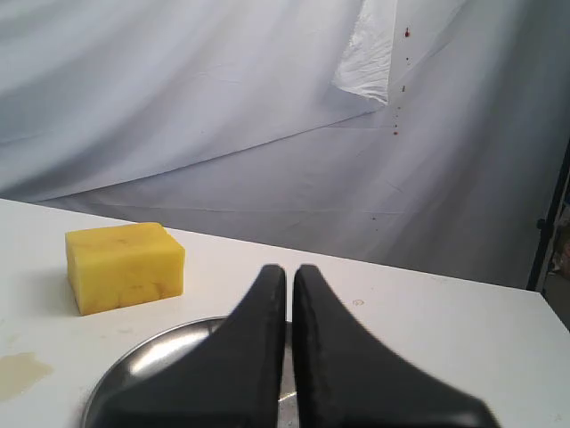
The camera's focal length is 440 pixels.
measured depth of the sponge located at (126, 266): 50.7 centimeters
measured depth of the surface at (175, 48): 116.4 centimeters
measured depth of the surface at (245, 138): 121.9 centimeters
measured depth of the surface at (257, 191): 125.8 centimeters
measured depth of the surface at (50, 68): 119.2 centimeters
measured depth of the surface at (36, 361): 42.4 centimeters
